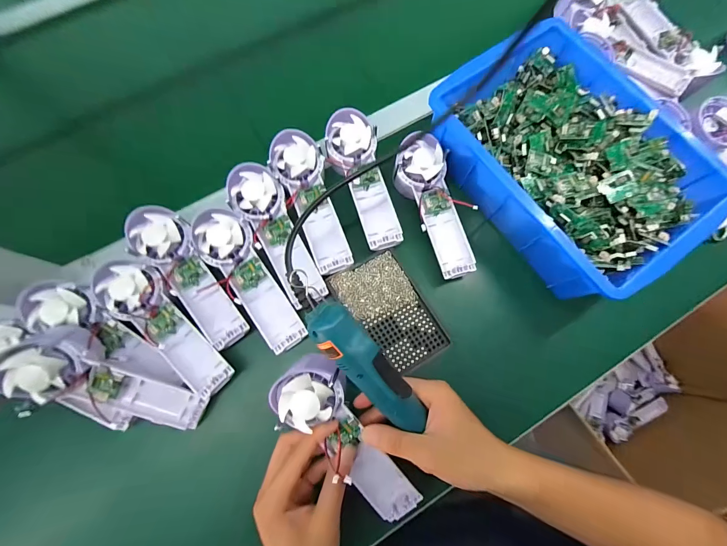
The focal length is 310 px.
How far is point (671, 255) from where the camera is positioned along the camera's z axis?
0.309 metres

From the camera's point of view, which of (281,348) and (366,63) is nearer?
(281,348)

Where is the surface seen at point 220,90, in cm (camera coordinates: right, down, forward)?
(-29.3, -37.2, 64.2)

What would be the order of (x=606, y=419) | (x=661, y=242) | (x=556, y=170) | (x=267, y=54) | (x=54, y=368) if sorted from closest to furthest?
(x=54, y=368), (x=661, y=242), (x=556, y=170), (x=267, y=54), (x=606, y=419)

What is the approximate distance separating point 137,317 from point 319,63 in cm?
78.7

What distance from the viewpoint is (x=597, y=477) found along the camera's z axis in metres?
0.277

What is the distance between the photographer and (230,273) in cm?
35.4

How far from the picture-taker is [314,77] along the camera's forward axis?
836 mm

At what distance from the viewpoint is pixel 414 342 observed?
35.6cm

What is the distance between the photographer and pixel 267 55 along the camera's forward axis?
72.8 centimetres

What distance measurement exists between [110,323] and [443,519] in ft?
1.436

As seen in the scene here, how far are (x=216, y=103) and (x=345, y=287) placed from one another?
20.96 inches

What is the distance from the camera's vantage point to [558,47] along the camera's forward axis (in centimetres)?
39.3

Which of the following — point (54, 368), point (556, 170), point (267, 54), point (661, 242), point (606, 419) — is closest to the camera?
point (54, 368)

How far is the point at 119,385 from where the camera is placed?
1.001 feet

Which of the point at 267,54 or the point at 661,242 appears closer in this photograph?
the point at 661,242

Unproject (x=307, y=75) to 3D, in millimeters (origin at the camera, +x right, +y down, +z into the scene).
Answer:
(-146, -517, 823)

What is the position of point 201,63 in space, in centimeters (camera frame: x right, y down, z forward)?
(-31.1, -40.3, 60.5)

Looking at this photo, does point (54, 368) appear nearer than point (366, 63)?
Yes

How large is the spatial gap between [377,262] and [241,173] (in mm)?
188

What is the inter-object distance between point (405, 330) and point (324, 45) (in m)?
0.821

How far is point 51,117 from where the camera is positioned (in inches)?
25.96

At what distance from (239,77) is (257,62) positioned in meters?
0.069
